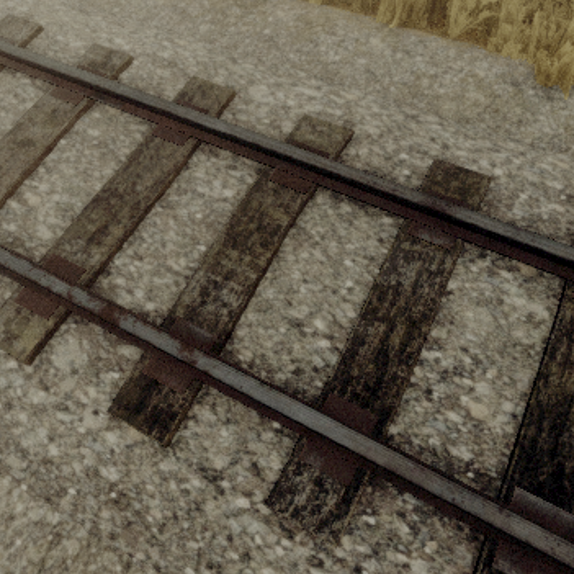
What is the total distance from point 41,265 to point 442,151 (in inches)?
116

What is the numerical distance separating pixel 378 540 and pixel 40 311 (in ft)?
8.17

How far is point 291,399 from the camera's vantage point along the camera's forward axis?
117 inches

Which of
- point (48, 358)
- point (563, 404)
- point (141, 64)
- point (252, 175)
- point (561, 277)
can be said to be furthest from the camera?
point (141, 64)

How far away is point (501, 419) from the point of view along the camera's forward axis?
9.78 ft

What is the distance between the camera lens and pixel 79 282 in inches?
144

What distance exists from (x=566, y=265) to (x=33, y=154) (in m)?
3.98

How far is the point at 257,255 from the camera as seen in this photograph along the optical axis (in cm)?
354

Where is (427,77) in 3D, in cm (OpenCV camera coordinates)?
(121, -181, 422)

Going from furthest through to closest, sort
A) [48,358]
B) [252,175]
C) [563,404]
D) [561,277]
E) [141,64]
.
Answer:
[141,64], [252,175], [48,358], [561,277], [563,404]

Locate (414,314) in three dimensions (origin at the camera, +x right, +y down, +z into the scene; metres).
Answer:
(0.80, 0.15, 3.23)

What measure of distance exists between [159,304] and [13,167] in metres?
1.75

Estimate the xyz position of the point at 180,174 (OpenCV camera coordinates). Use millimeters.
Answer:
(-798, -880, 3977)

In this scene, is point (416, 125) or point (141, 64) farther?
point (141, 64)

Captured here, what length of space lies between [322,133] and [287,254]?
3.38 feet

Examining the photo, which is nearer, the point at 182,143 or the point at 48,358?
the point at 48,358

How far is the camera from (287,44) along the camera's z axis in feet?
15.1

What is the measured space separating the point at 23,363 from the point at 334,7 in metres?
4.27

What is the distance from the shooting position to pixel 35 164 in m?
4.16

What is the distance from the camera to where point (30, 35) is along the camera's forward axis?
480 cm

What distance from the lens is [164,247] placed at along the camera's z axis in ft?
12.3

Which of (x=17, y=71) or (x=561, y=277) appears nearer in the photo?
(x=561, y=277)

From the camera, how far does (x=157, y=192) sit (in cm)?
387
